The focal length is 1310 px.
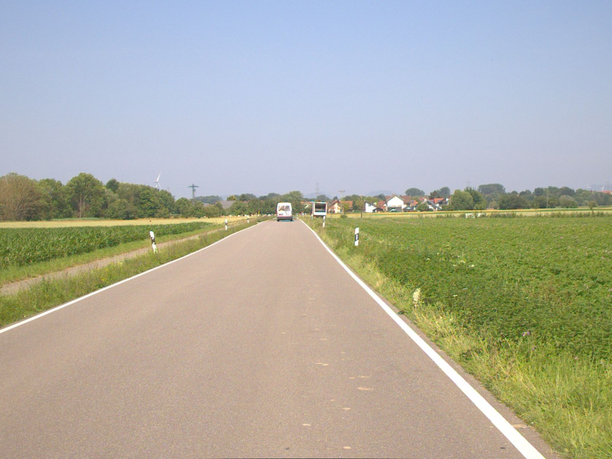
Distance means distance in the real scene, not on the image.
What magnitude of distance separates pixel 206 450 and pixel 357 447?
0.99 meters

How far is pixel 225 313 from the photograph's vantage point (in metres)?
19.6

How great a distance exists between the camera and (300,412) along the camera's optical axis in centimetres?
993

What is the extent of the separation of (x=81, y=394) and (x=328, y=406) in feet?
7.65

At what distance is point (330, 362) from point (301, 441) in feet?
14.7

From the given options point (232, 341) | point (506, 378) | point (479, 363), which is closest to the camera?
point (506, 378)

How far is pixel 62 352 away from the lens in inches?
590

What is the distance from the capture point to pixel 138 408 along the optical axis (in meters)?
10.1

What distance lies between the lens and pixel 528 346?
40.8 feet

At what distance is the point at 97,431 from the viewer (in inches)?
359

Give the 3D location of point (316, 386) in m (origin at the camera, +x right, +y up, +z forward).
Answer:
(0.09, -1.35, 11.33)

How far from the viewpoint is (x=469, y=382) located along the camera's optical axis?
1168cm

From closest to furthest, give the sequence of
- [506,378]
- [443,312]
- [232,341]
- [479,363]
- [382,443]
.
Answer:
[382,443] < [506,378] < [479,363] < [232,341] < [443,312]

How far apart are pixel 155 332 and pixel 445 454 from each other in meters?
9.16

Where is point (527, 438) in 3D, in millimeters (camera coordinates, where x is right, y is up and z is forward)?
(1493, -1399, 8849)

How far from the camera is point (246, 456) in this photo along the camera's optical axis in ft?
26.8

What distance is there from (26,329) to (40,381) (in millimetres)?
6434

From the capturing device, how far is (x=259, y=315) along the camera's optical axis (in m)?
19.3

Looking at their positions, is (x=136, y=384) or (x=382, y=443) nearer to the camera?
(x=382, y=443)

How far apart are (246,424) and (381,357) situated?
456 centimetres

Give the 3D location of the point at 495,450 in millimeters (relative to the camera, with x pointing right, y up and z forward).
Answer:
(1204, -1400, 8352)

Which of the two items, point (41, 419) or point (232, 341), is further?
point (232, 341)

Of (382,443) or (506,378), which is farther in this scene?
(506,378)
